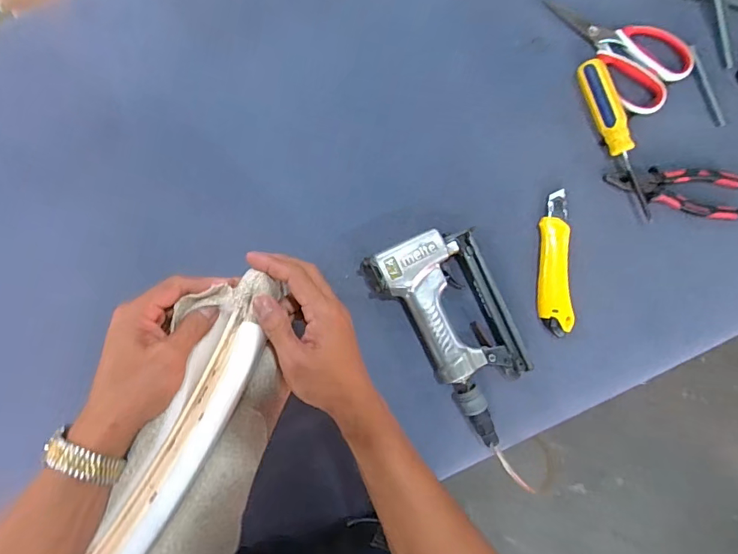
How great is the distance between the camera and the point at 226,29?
0.566 meters

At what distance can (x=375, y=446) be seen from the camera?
1.134 ft

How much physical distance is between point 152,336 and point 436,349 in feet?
0.999

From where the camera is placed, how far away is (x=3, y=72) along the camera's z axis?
56.2 centimetres

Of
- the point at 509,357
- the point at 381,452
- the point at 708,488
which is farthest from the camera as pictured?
the point at 708,488

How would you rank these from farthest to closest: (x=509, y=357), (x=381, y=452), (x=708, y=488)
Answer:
1. (x=708, y=488)
2. (x=509, y=357)
3. (x=381, y=452)

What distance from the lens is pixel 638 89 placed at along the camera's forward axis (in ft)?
1.762

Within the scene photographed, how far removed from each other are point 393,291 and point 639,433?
1.162 m

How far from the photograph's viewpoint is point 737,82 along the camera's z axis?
1.784 ft

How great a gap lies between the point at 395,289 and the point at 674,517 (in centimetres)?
126.2

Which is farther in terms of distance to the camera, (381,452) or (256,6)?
(256,6)

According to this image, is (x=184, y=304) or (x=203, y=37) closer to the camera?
(x=184, y=304)

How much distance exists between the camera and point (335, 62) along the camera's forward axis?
1.853ft

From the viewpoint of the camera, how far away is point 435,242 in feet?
1.645

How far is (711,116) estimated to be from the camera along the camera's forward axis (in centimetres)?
54.1

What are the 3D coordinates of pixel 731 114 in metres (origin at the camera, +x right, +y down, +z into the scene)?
(0.422, -0.190, 0.538)

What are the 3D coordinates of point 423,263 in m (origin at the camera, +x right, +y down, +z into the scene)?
(0.061, -0.015, 0.503)

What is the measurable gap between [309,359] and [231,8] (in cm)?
48.4

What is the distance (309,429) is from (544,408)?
0.287m

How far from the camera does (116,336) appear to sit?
12.44 inches

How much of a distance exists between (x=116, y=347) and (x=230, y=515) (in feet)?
0.575

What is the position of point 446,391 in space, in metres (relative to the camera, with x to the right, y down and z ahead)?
(0.091, 0.136, 0.537)

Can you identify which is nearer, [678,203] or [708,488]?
[678,203]
